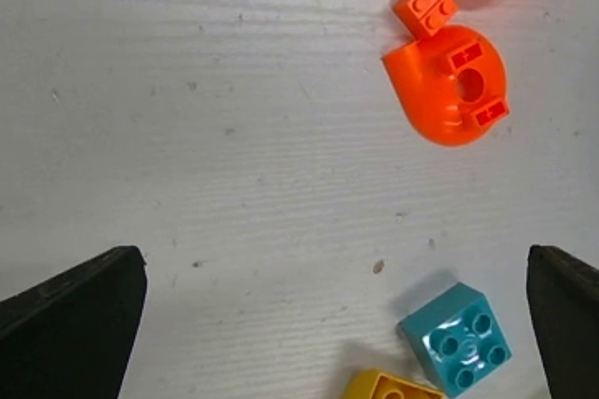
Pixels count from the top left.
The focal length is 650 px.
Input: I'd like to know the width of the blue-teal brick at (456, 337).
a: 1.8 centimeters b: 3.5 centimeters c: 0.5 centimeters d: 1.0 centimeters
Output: b: 3.5 centimeters
